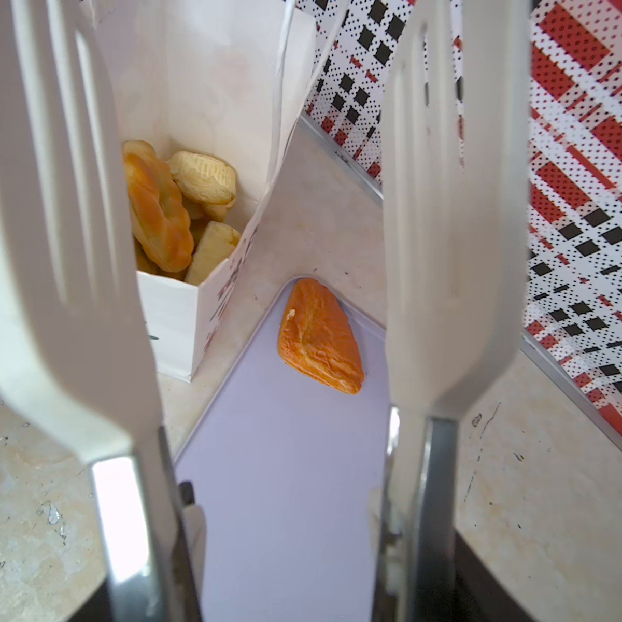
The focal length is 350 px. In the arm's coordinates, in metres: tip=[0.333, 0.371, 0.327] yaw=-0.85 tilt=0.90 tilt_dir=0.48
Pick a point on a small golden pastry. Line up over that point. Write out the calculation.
Small golden pastry: at (317, 346)
Going straight down, the gripper lands at: (204, 472)
Offset right in the picture ≈ 0.113 m
Offset up in the picture ≈ 0.124 m
Picture right, in the arm's axes = (cos(yaw), sin(yaw)) = (cos(-0.85), sin(-0.85)) = (0.660, -0.751)
Picture up, in the arm's axes = (-sin(yaw), cos(yaw)) = (0.751, 0.660)
Move = offset right × picture right + offset up × picture up = 0.113 × (0.660, -0.751) + 0.124 × (0.751, 0.660) = (0.168, -0.003) m
Goal = tip + move = (0.333, 0.371) + (0.168, -0.003) = (0.501, 0.368) m
Length of the move = √(0.168² + (-0.003)²) = 0.168 m
Lined up before moving (within 0.02 m)? 0.168 ≥ 0.02, so no
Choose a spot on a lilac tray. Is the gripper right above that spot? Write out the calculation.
Lilac tray: at (283, 454)
Going straight down, the gripper lands at: (204, 472)
Offset right in the picture ≈ 0.084 m
Offset up in the picture ≈ 0.017 m
Picture right, in the arm's axes = (cos(yaw), sin(yaw)) = (cos(-0.85), sin(-0.85)) = (0.660, -0.751)
Picture up, in the arm's axes = (-sin(yaw), cos(yaw)) = (0.751, 0.660)
Move = offset right × picture right + offset up × picture up = 0.084 × (0.660, -0.751) + 0.017 × (0.751, 0.660) = (0.068, -0.052) m
Goal = tip + move = (0.333, 0.371) + (0.068, -0.052) = (0.401, 0.319) m
Length of the move = √(0.068² + (-0.052)²) = 0.086 m
Lined up (within 0.02 m)? 0.086 ≥ 0.02, so no
